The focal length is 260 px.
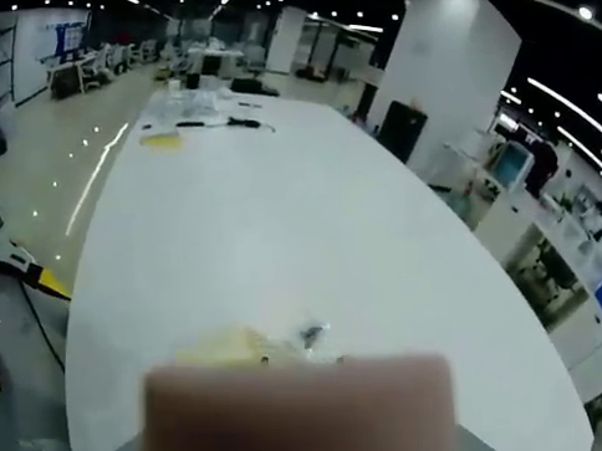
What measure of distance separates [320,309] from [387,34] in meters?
3.92

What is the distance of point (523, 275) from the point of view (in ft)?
7.15

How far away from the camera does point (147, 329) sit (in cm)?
32.8

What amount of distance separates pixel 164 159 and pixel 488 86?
11.004 ft

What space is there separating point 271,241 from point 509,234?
207.6cm

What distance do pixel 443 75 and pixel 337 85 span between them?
4.30m

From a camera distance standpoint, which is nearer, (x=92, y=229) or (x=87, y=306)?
(x=87, y=306)

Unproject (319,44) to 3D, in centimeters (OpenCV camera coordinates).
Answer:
(44.6, -458.4, 548.1)

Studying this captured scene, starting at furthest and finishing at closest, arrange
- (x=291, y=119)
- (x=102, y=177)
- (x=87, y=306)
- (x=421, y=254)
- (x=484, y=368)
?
(x=102, y=177)
(x=291, y=119)
(x=421, y=254)
(x=484, y=368)
(x=87, y=306)

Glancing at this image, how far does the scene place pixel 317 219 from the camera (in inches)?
25.44

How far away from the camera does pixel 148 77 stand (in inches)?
185.77

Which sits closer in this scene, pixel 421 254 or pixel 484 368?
pixel 484 368

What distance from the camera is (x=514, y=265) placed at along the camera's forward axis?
2.02 m

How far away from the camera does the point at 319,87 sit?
226.77 inches

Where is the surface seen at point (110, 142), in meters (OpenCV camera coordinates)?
(-2.219, -1.023, 2.385)

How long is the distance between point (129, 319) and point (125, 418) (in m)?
0.16

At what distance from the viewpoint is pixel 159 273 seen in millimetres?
410

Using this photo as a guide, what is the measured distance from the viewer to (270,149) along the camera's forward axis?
2.950 ft

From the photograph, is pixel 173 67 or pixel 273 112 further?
pixel 173 67

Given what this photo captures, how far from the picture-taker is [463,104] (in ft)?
7.58

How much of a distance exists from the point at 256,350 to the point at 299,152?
74.9cm

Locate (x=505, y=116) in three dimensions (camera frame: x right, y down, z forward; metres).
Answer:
(4.652, -2.624, 4.304)

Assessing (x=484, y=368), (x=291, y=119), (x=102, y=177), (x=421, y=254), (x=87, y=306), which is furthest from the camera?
(x=102, y=177)
